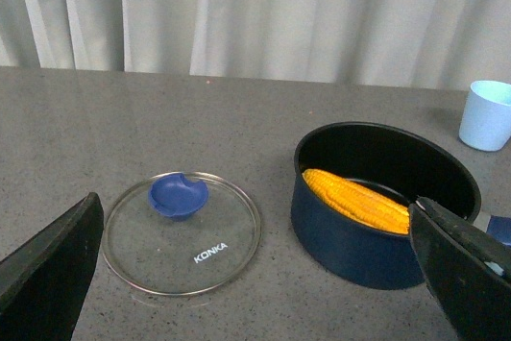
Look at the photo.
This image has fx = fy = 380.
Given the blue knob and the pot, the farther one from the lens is the blue knob.
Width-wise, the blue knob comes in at 2 inches.
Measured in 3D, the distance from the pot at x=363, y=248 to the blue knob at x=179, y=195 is 7 inches.
